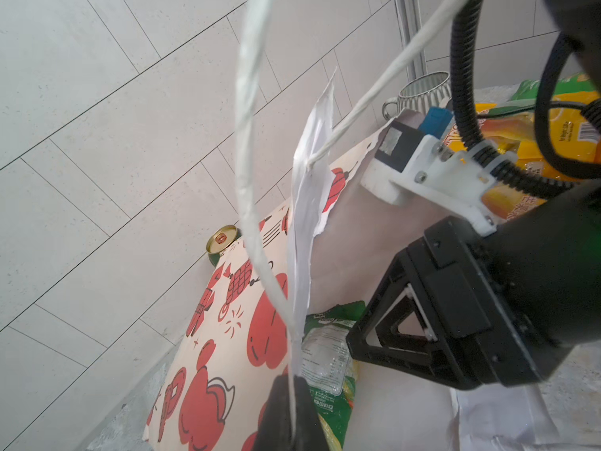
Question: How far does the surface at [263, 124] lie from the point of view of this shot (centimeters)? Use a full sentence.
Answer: Along the camera's viewing axis, the surface at [263, 124] is 49.8 cm out.

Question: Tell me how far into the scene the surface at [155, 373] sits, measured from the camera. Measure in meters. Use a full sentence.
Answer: The distance from the camera to the surface at [155, 373] is 0.424 m.

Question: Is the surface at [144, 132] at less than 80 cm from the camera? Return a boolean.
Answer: true

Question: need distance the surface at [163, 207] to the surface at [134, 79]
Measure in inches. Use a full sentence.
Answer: The distance separating the surface at [163, 207] and the surface at [134, 79] is roughly 6.7 in.

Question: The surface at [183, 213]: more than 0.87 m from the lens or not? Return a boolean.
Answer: false

